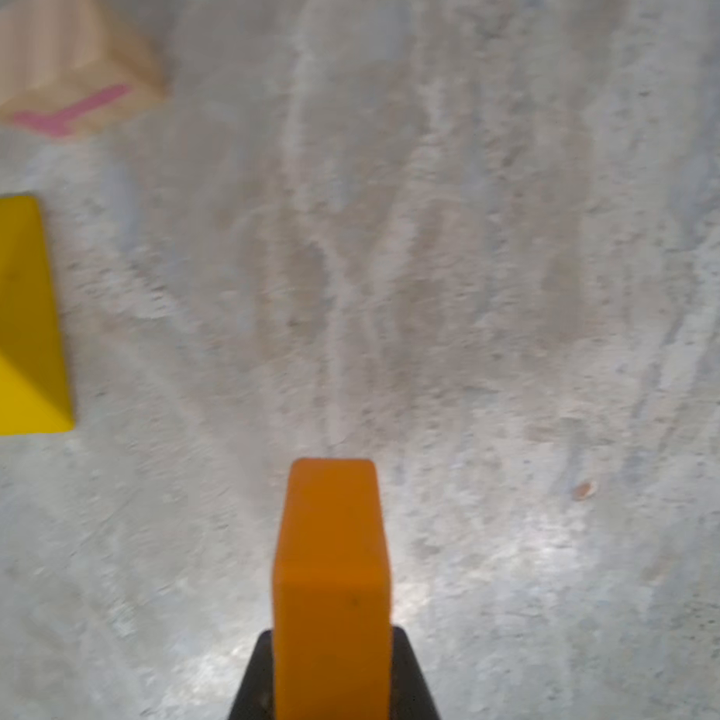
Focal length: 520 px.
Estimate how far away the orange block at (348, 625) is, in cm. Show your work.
True size ≈ 1.4 cm
Edges: (273, 625), (390, 625)
Size in the image = 390 − 273 = 117 px
Depth = focal length × true size / size in the image = 520 × 1.4 / 117 = 6.2 cm
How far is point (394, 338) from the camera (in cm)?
13.2
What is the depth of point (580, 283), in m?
0.13
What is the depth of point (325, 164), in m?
0.13
